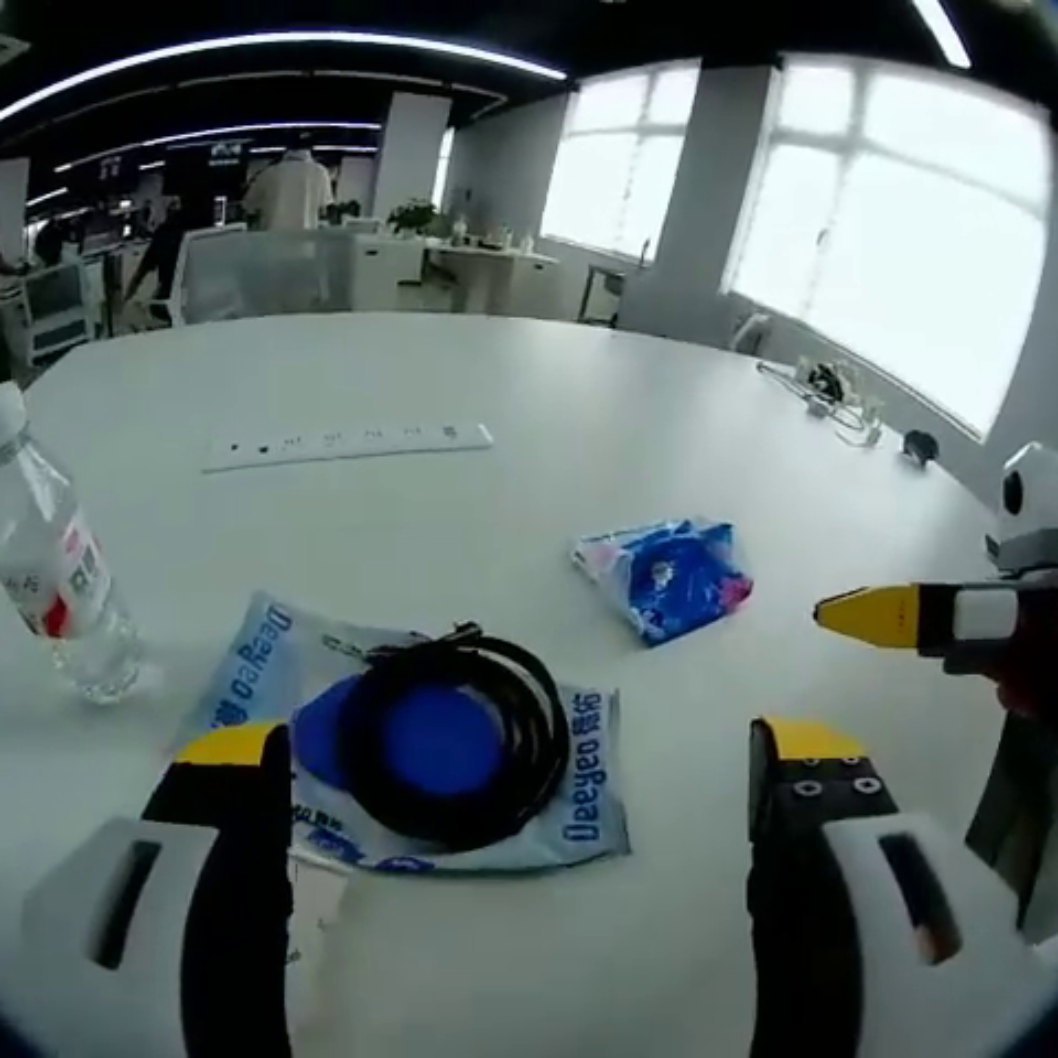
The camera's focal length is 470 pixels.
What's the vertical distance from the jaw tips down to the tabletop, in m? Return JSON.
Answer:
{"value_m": 0.112}
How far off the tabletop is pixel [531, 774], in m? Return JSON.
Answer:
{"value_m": 0.018}
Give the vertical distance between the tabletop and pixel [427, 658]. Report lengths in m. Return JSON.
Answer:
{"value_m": 0.022}
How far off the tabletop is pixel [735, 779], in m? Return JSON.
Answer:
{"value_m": 0.000}
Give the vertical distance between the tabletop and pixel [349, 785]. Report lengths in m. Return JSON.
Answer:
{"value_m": 0.015}
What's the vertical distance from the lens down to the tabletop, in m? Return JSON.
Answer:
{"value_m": 0.225}
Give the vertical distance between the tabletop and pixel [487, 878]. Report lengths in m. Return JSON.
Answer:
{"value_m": 0.000}
